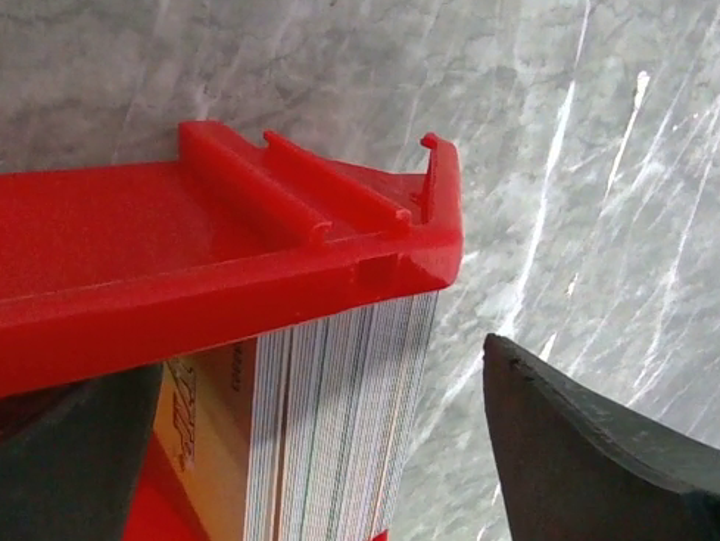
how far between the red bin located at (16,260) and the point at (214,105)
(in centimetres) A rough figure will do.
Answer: 7
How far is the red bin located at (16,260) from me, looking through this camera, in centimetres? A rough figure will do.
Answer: 10
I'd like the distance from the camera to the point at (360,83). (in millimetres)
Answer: 171
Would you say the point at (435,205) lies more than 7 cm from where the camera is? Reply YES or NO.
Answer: YES
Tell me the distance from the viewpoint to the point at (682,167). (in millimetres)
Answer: 279
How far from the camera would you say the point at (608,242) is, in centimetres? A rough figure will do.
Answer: 27
